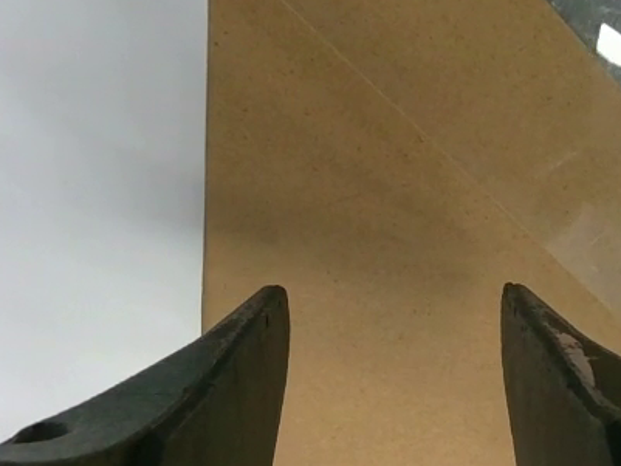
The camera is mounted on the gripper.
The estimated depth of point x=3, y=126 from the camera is 16.6 centimetres.
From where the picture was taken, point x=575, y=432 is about 8.1 centimetres away.
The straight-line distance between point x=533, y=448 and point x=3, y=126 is 13.7 centimetres.
